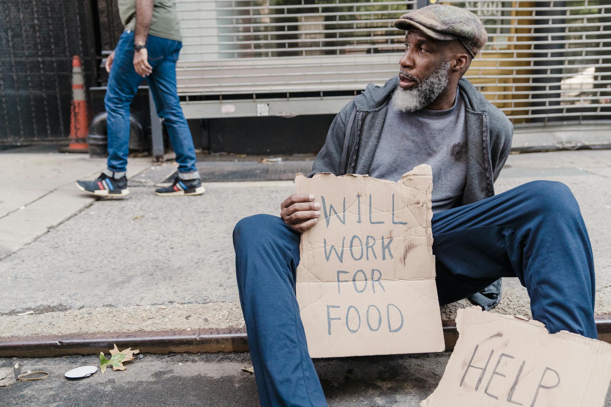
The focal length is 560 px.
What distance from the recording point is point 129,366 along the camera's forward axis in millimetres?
2308

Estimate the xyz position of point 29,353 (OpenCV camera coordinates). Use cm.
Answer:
(-117, 64, 237)

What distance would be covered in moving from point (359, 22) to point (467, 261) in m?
4.22

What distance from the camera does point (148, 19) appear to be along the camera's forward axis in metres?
4.26

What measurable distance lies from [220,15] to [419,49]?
12.9 ft

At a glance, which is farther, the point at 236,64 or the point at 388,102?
the point at 236,64

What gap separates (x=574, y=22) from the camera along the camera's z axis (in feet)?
20.2

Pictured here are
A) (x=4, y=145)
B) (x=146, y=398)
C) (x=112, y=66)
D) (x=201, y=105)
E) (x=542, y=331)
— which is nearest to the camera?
(x=542, y=331)

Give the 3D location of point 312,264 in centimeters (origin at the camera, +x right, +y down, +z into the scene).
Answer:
(3, 22, 204)

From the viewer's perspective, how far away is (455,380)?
6.00 ft

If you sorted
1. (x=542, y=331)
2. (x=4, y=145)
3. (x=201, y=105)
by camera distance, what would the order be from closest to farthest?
1. (x=542, y=331)
2. (x=201, y=105)
3. (x=4, y=145)

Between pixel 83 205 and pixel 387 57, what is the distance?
3297 mm

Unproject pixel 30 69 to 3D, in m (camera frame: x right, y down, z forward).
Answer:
(-3.57, -1.74, 7.23)

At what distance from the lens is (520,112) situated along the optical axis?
6517 millimetres

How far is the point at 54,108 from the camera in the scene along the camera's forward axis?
291 inches

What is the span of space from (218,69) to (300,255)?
4137 mm

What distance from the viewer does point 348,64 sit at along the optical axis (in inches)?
228

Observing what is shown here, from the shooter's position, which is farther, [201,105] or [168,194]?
[201,105]

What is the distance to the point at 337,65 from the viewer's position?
228 inches

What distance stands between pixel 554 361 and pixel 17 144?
7728mm

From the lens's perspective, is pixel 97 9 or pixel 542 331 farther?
pixel 97 9

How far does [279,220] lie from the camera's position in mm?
2026

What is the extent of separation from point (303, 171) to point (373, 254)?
146 inches
